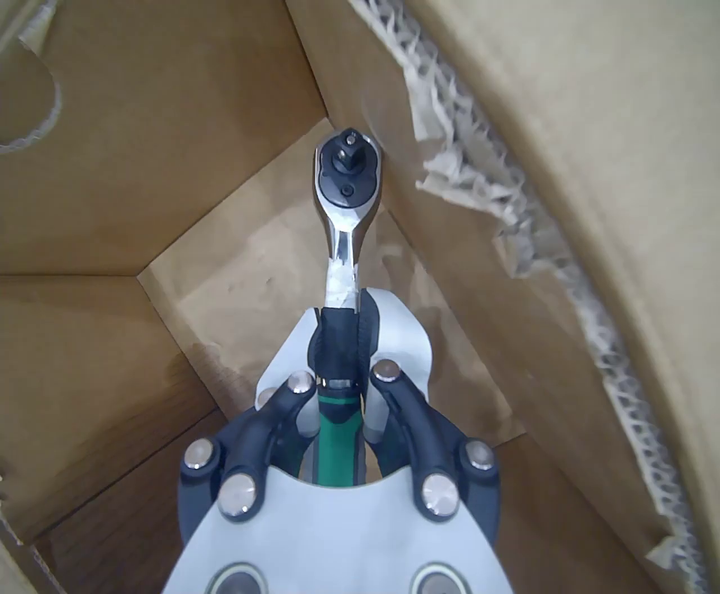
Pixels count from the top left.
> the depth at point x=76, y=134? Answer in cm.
10.3
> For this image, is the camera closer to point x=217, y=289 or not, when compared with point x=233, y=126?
no
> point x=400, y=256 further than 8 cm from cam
yes
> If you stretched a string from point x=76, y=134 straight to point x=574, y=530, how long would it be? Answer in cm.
30.1
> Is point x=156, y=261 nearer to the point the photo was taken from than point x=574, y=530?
no
